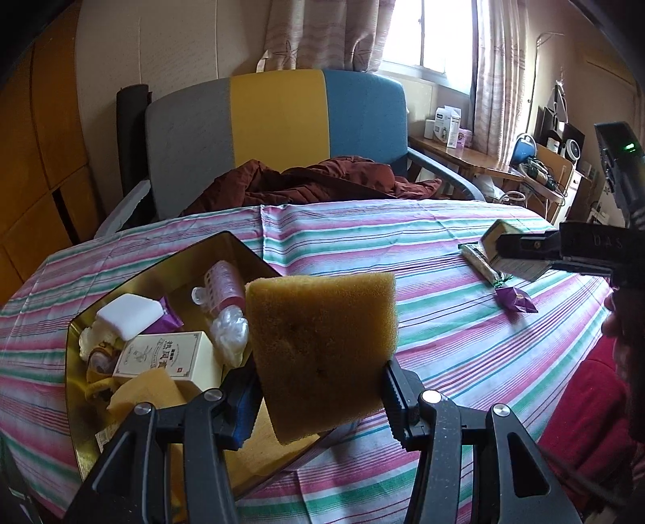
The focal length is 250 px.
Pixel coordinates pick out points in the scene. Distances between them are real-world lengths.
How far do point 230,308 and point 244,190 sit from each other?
413mm

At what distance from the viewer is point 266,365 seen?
0.282 feet

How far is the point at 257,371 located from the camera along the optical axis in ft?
0.287

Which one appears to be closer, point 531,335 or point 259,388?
point 259,388

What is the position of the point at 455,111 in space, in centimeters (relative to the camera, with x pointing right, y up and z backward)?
(72.1, 91.2, -94.7)

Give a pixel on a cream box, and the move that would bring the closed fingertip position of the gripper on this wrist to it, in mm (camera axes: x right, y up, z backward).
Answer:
[165,357], offset (-131, -29, -43)

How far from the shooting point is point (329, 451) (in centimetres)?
17.4

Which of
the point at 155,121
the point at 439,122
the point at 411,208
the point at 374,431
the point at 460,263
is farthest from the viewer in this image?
the point at 439,122

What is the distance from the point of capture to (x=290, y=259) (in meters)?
0.366

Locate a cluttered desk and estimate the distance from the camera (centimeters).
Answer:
(464,153), 101.8 centimeters

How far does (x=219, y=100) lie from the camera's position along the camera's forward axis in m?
0.701

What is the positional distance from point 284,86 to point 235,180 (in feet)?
1.781

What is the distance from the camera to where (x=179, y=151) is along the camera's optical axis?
2.484ft

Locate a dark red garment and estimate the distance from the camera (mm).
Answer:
[315,181], 580 mm

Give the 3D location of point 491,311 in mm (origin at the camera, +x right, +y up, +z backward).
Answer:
(240, -41, -289)

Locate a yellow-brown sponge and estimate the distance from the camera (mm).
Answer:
(323, 347), 91 mm

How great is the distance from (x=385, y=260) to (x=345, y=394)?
0.950 ft

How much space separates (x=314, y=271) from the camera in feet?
1.095

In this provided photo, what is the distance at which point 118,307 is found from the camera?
209mm

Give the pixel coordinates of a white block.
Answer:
(129,315)

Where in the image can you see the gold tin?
(81, 335)

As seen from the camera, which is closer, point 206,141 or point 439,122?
point 206,141

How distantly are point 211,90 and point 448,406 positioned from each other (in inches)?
43.08
